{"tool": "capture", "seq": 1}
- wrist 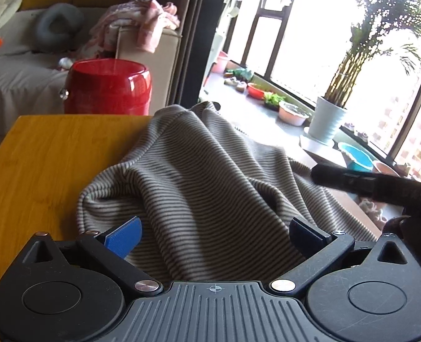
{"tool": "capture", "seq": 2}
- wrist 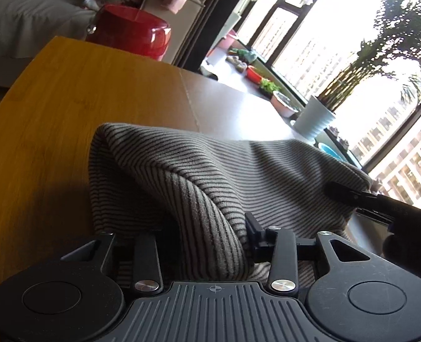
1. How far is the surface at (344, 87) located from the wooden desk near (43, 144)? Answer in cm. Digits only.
219.0
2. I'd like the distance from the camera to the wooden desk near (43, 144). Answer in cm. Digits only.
18.2
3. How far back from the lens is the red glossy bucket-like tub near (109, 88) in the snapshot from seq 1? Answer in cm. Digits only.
49.8
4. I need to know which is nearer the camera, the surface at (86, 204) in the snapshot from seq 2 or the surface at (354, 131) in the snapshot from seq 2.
surface at (86, 204) in the snapshot from seq 2
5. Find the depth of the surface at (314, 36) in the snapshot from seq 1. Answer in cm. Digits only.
218.4
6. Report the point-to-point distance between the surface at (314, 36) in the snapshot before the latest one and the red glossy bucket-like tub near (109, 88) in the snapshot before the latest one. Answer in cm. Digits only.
261.9
